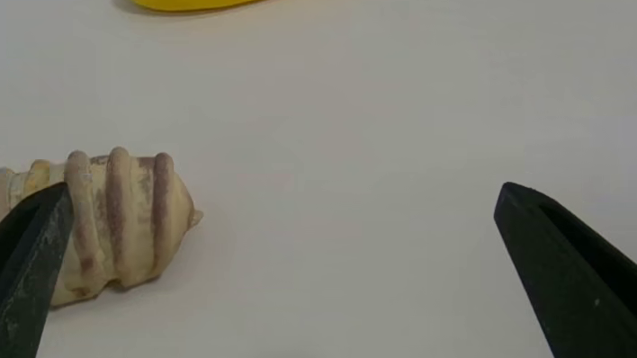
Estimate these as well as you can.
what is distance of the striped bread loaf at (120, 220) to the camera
The striped bread loaf at (120, 220) sits 219 millimeters from the camera.
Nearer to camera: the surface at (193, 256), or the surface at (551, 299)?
The surface at (193, 256) and the surface at (551, 299) differ in depth, and the closer of them is the surface at (551, 299).
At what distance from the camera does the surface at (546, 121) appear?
Relative to the camera, the surface at (546, 121) sits at a depth of 312 millimeters.
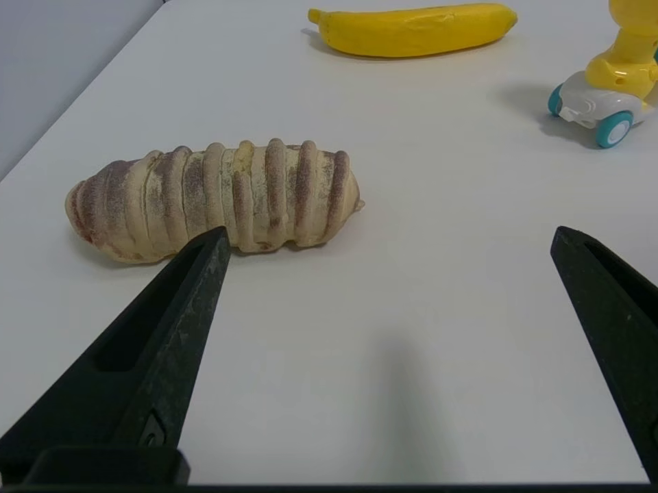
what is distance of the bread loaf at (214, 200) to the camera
The bread loaf at (214, 200) sits 223 millimeters from the camera.
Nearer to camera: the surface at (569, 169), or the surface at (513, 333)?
The surface at (569, 169) and the surface at (513, 333) differ in depth, and the closer of them is the surface at (513, 333).
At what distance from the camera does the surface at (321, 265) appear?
Relative to the camera, the surface at (321, 265) sits at a depth of 237 millimeters.
